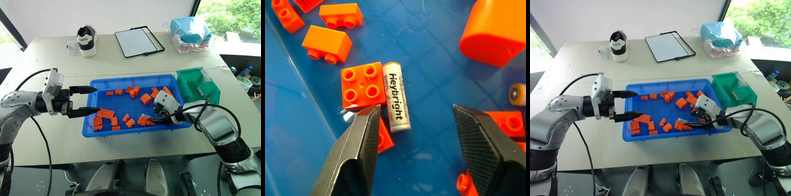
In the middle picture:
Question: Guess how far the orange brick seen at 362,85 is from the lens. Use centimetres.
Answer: It's roughly 12.4 centimetres from the lens.

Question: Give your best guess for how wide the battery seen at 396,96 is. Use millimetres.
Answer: My estimate is 14 millimetres.

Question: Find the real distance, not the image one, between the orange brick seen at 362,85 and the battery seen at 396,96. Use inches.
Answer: I'd say 1.1 inches.

